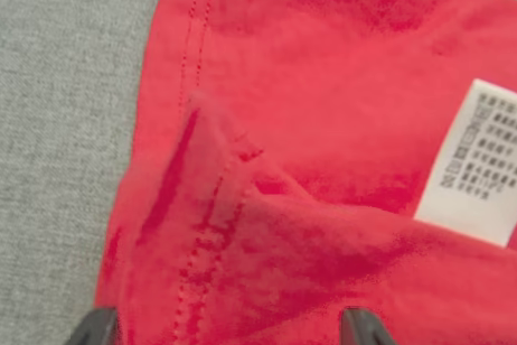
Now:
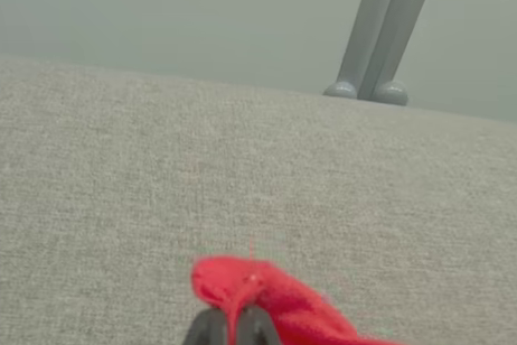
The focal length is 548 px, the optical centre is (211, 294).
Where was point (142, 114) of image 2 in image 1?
out of view
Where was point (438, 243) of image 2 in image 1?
out of view
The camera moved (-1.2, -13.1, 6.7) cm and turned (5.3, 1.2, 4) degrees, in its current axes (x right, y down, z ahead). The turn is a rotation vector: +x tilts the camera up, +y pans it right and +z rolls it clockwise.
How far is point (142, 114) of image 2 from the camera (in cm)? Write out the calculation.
Match in image 1: out of view, so can't triangulate
Estimated depth ≈ 25.6 cm
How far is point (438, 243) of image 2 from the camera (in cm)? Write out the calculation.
Match in image 1: out of view, so can't triangulate
Estimated depth ≈ 21.3 cm
